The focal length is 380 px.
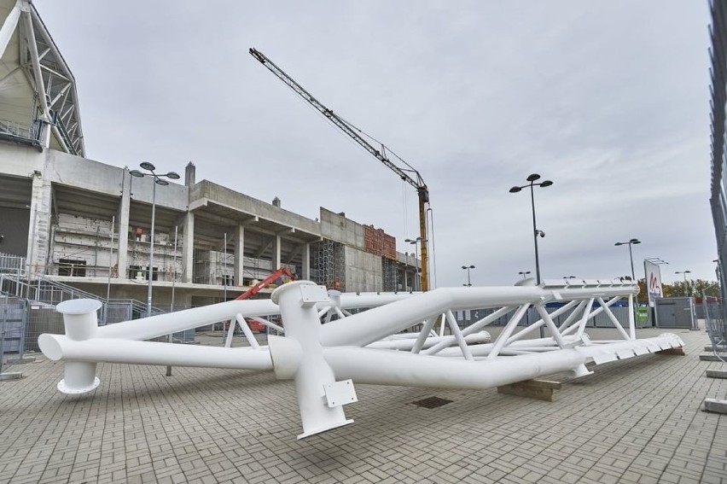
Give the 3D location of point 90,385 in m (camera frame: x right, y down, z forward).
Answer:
(-5.04, 2.64, 6.92)

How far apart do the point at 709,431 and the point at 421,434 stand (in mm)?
3922

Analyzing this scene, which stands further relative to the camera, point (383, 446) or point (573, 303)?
point (573, 303)

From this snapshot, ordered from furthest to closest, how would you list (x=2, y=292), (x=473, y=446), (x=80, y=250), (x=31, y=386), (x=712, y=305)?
1. (x=80, y=250)
2. (x=2, y=292)
3. (x=712, y=305)
4. (x=31, y=386)
5. (x=473, y=446)

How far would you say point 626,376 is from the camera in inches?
357

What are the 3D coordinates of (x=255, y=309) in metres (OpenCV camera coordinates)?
(-2.60, 1.63, 9.05)

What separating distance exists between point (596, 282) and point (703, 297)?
6.99m

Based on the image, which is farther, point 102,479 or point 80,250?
point 80,250

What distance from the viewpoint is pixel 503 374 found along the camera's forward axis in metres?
5.75

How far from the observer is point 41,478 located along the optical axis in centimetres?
405

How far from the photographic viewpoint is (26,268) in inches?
957

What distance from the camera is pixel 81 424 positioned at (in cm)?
596

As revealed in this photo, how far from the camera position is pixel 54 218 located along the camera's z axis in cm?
3294

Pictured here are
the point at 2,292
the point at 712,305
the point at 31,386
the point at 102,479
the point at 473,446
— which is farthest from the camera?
the point at 2,292

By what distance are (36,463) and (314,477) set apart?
342 cm

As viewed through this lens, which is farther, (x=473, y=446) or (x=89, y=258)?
(x=89, y=258)

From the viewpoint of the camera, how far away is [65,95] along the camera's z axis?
3456 centimetres

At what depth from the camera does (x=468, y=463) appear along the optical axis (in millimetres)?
4207

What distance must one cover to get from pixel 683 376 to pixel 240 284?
3682cm

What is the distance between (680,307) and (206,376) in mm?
30167

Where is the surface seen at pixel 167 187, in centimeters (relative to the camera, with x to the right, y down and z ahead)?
(-1814, -506, 3475)

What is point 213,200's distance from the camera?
35281 millimetres

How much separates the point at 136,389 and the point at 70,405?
1540 millimetres
